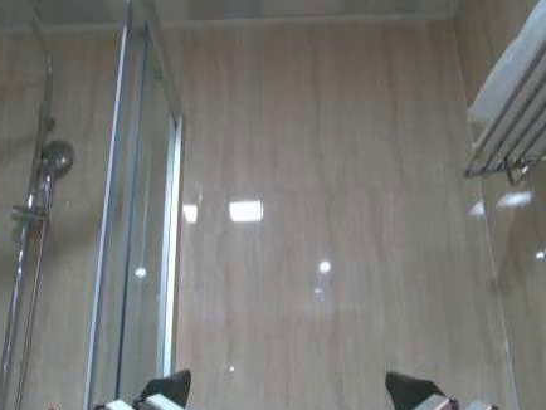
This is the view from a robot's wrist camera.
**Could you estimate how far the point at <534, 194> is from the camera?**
It's roughly 1.21 m from the lens.

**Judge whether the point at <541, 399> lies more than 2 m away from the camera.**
no

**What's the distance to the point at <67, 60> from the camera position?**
It's 1.65 m away.

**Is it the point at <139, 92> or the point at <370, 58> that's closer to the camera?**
The point at <139, 92>.

